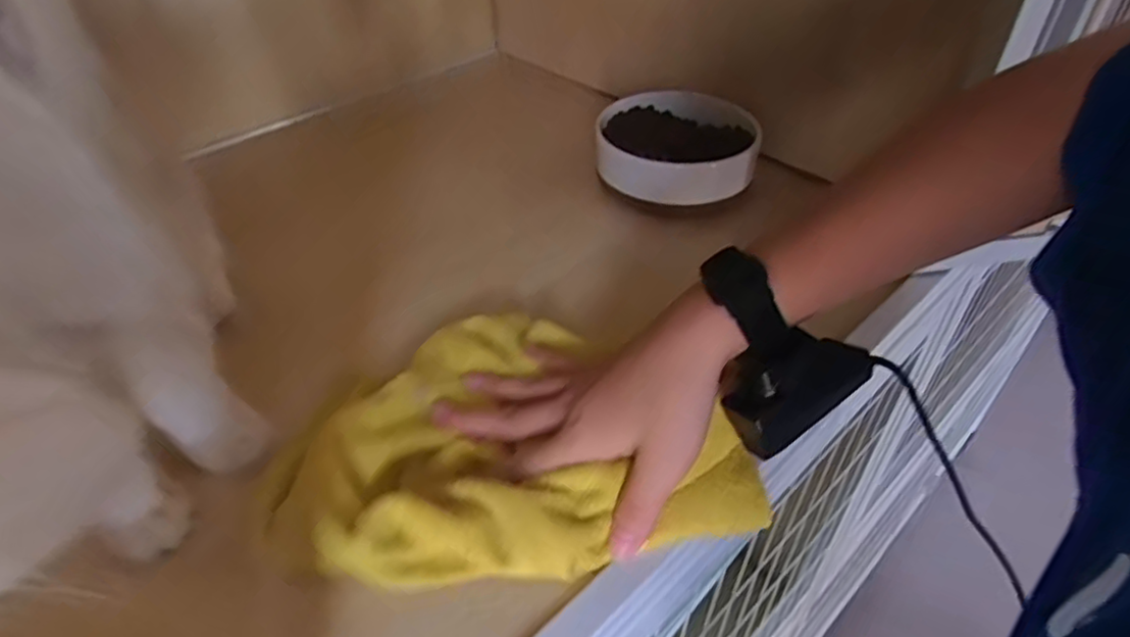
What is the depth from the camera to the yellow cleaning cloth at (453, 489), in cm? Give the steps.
Edge pixels: (266, 492), (760, 469)
True span parallel to the image plane ≈ 27.2 cm
Span in the image = √((760 - 266)² + (492 - 469)²) = 495 px
Focal length ≈ 690 px
Depth = focal length · true span / span in the image = 690 · 27.2 / 495 = 37.9 cm
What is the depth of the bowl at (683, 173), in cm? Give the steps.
Edge pixels: (594, 145), (761, 145)
True span parallel to the image plane ≈ 14.2 cm
Span in the image = 761 - 594 = 167 px
Depth = focal length · true span / span in the image = 690 · 14.2 / 167 = 58.7 cm
